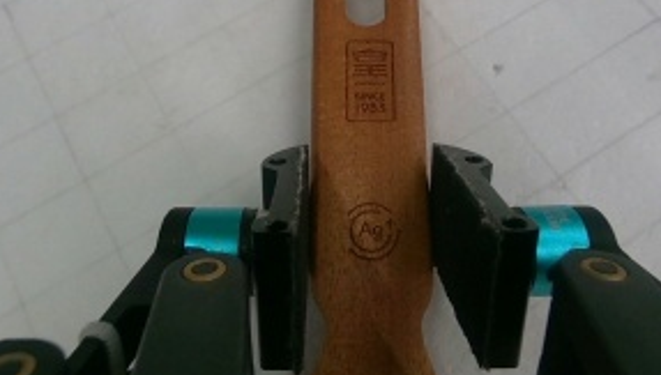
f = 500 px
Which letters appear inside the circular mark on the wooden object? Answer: Ag
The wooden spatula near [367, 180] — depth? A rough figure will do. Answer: 9cm.
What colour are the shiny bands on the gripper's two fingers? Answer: The shiny bands are teal.
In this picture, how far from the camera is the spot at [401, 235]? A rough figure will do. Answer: 9cm.
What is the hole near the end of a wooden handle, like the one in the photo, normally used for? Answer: Hanging it up
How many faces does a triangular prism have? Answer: Five faces
